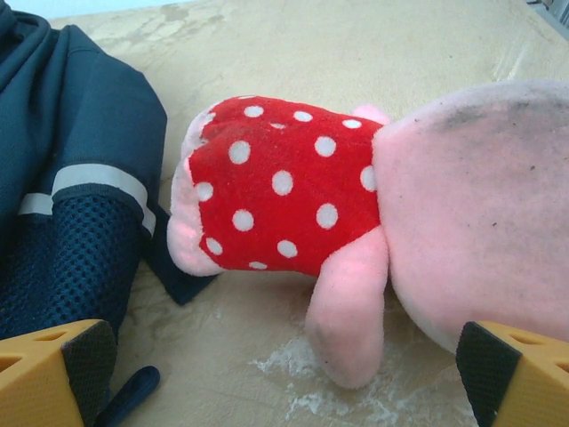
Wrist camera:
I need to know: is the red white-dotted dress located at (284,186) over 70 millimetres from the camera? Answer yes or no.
Yes
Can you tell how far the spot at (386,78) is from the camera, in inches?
Approx. 10.3 inches
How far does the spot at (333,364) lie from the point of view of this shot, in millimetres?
Approx. 117 millimetres
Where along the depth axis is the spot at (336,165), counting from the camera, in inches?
Approx. 4.8 inches
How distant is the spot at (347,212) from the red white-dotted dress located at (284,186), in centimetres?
Approx. 2.3 centimetres
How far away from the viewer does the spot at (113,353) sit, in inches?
Approx. 3.7 inches
